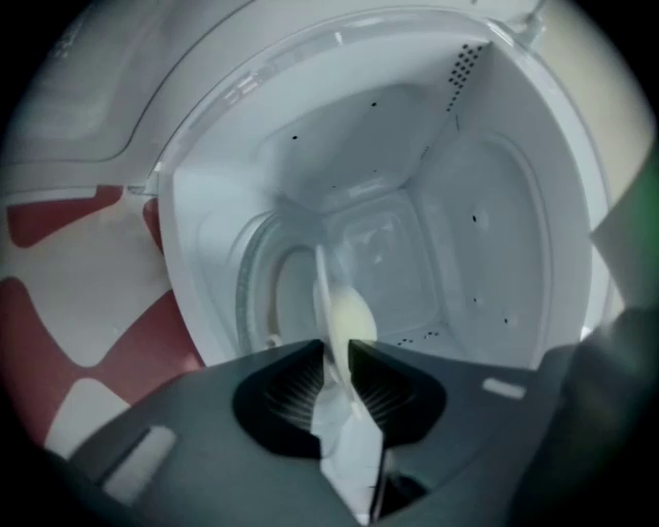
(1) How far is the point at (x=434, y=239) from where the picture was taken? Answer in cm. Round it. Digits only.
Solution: 23
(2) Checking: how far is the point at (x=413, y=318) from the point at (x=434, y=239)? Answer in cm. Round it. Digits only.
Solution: 16
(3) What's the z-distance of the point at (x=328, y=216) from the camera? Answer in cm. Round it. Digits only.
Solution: 28
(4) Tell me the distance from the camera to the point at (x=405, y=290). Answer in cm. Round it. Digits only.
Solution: 29
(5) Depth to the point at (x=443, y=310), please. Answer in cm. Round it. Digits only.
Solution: 26
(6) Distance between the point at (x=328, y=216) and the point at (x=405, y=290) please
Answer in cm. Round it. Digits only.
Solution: 21
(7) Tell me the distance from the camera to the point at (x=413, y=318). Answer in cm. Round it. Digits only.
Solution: 29
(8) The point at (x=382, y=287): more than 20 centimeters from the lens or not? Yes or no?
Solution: yes
